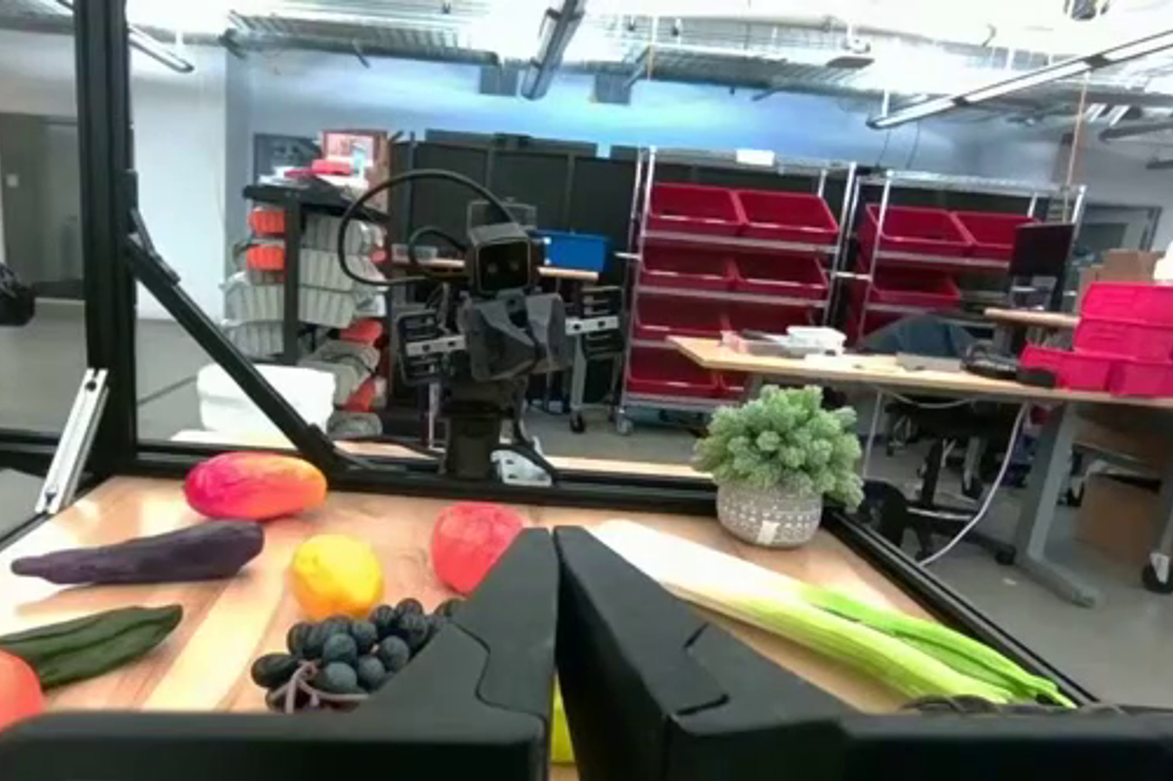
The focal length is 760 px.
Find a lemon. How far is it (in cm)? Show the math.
Location: (334, 571)
Endpoints: (292, 578), (381, 578)
Apparent span = 381 - 292 = 89 px
True span ~ 5.7 cm
Depth = focal length * true span / apparent span = 760 * 5.7 / 89 = 48.7 cm
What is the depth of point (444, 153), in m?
4.144
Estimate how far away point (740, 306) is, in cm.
409.7
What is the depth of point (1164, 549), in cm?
270.5
